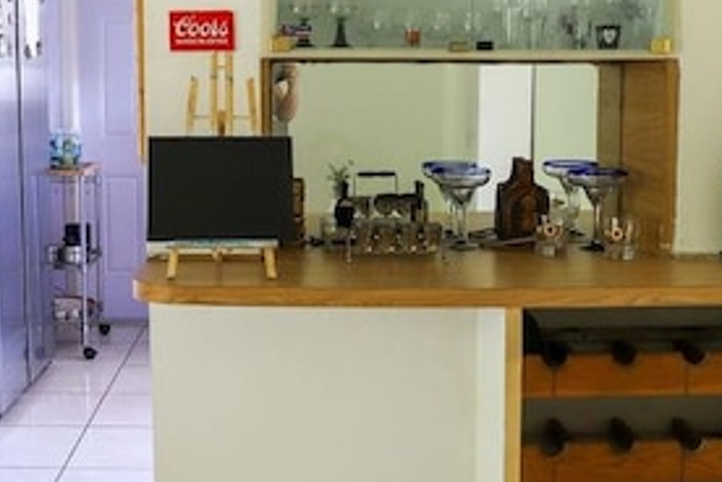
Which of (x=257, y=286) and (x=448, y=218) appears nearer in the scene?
(x=257, y=286)

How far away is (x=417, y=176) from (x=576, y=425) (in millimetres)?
730

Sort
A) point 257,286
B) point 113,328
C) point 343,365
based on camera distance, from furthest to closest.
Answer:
point 113,328 > point 343,365 > point 257,286

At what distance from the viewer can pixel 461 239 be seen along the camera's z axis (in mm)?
2928

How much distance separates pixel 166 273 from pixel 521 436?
859mm

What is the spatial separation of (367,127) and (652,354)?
2.99 feet

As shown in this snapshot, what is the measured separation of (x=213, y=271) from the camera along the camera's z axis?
8.37 ft

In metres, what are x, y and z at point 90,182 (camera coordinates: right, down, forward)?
(-1.39, -0.30, 5.89)

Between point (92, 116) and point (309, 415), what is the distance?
3617 mm

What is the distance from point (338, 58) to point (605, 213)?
0.79 metres

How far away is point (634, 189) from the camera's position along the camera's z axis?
9.79 ft

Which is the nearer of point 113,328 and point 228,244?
point 228,244

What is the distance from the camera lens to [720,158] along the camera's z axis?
9.18 ft

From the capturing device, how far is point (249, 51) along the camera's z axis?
271 cm

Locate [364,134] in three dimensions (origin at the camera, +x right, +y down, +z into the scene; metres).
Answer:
(0.01, -0.27, 2.97)

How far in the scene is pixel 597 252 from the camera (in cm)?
286

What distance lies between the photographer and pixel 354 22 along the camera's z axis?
281cm

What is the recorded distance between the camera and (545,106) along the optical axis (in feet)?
9.88

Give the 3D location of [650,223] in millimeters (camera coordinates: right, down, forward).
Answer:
(709, -43, 2904)

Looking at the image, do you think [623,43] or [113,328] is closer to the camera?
[623,43]

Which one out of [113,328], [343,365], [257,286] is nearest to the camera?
[257,286]

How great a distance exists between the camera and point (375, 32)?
111 inches

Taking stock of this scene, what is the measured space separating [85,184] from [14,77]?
114cm
